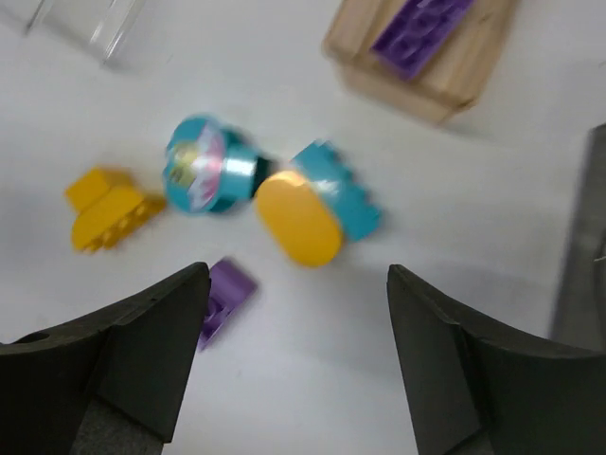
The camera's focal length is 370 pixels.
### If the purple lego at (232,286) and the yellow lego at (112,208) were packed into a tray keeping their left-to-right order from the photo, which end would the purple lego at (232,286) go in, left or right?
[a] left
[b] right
b

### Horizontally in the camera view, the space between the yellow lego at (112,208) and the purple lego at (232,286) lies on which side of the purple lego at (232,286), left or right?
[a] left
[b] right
a

